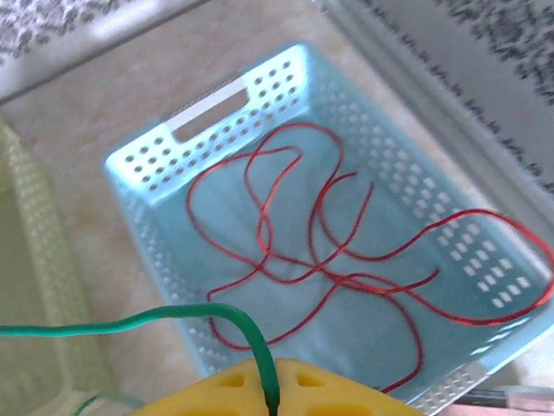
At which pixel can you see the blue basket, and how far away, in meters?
(166, 171), 0.407 meters

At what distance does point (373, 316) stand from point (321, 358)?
0.173 ft

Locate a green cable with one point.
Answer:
(133, 325)

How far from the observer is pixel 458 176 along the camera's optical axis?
0.39 meters

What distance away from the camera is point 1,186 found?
459 millimetres

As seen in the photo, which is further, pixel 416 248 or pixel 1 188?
pixel 1 188

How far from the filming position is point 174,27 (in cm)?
54.5

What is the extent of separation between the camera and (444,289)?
344 mm

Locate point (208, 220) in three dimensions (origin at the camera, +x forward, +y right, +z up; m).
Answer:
(0.407, -0.064, -0.012)

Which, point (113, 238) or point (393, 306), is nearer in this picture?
point (393, 306)

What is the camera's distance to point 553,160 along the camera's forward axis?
39.6 cm

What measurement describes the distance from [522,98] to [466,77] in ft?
0.24

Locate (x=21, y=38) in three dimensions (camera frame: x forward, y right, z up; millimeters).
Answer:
(501, -301, 199)

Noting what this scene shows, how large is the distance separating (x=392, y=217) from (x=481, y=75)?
0.594 feet

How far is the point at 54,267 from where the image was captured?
352 mm

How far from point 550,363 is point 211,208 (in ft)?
0.99

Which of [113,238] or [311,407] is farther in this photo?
[113,238]

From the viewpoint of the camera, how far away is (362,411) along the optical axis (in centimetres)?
6.9

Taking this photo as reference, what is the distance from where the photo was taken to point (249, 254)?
38.5 cm
